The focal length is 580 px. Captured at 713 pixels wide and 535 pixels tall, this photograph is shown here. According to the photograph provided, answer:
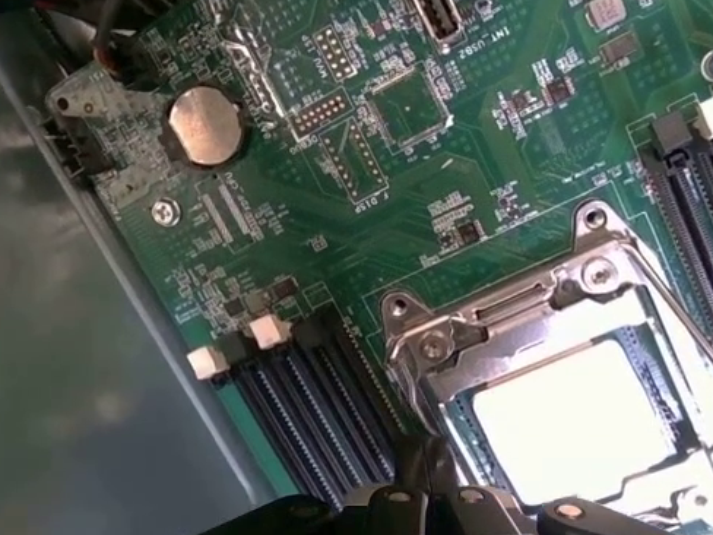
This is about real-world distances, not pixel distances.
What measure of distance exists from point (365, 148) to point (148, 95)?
0.061 m

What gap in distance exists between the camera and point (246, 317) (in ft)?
0.550

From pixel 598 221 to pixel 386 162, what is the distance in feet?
0.185

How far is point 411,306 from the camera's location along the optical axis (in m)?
0.157

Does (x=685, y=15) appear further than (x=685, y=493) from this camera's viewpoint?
No

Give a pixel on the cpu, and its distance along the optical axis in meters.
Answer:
[585,424], 0.149 meters

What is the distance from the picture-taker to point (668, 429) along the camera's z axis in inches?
5.80

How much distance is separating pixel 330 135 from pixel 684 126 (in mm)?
83

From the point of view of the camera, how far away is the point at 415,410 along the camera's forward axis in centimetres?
16.2

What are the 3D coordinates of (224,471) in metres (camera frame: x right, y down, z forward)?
(-0.039, 0.060, 0.168)

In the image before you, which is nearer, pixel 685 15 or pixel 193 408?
pixel 685 15

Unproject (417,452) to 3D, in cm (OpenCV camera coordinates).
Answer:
(1.4, 4.3, 13.3)

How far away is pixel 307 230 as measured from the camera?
158 millimetres

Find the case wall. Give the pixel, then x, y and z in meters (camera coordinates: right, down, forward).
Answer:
[29,402], at (-0.068, 0.028, 0.121)

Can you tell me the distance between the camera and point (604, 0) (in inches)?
5.14

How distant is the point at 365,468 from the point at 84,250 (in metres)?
0.100

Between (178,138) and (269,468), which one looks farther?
(269,468)

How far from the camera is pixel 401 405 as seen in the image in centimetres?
16.5

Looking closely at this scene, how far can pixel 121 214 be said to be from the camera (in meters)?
0.166
